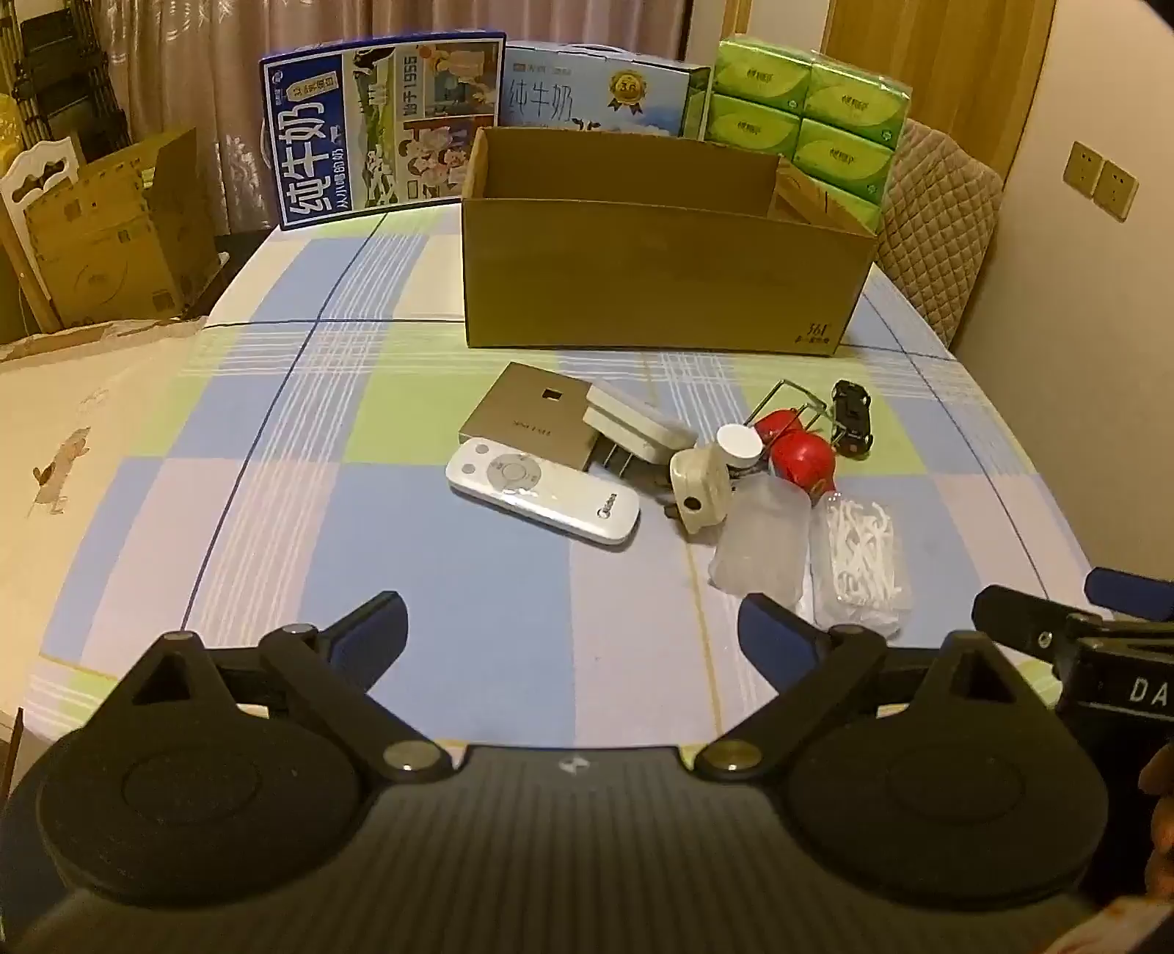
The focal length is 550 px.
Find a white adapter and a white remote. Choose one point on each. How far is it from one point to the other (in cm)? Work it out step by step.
White adapter: pixel (633, 425), depth ≈ 31.3 cm
White remote: pixel (593, 508), depth ≈ 31.3 cm
Difference in the image plane ≈ 5.2 cm
Depth difference = 31.3 - 31.3 = 0.0 cm
Total distance = sqrt(difference in the image plane^2 + depth difference^2) = sqrt(5.2^2 + 0.0^2) = 5.2 cm
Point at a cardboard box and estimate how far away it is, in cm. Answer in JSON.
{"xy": [601, 240], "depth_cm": 36.3}
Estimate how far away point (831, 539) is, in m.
0.295
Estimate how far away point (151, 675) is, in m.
0.065
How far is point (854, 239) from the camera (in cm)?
37.4
